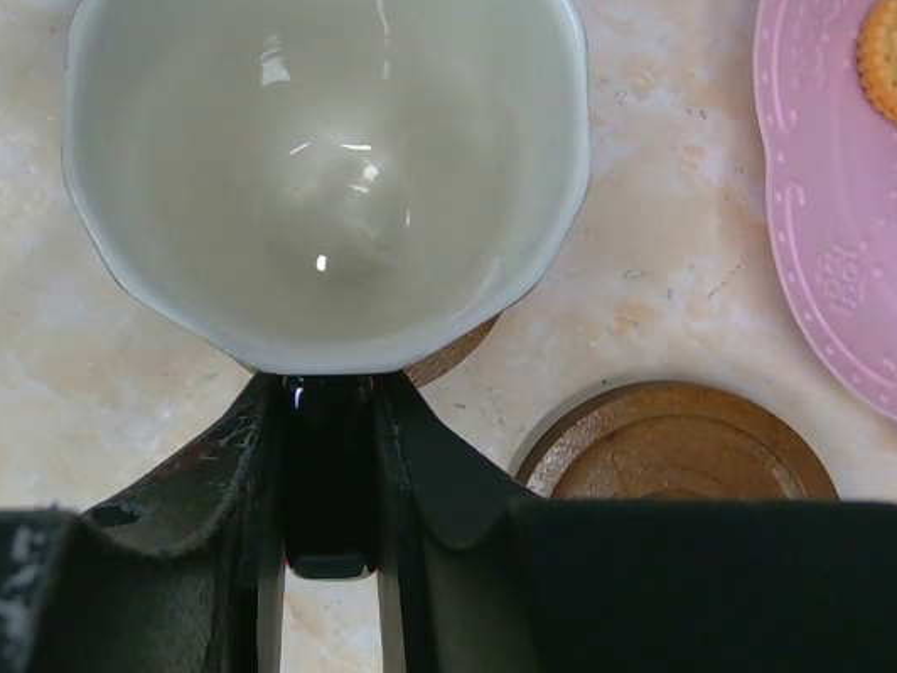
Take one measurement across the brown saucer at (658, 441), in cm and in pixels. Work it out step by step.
Real size ≈ 8.4 cm
Edges: (538, 440), (803, 440)
Size in the image = 803 − 538 = 265 px
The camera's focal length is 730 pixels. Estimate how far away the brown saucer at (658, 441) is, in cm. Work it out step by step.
Depth = focal length × real size ÷ size in the image = 730 × 8.4 ÷ 265 = 23.1 cm
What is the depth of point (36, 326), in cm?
23.6
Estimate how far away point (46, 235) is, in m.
0.24
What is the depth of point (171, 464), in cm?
8.9
